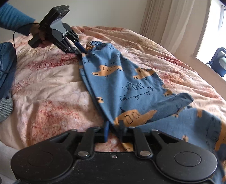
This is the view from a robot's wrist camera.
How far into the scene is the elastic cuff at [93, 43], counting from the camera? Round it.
Approximately 36 cm
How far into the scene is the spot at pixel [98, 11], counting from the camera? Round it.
Approximately 151 cm
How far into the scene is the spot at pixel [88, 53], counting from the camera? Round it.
Approximately 32 cm
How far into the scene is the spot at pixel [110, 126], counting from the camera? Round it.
Approximately 16 cm
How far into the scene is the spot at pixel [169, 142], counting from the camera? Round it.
Approximately 7 cm
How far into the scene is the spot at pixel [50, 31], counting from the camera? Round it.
Approximately 21 cm
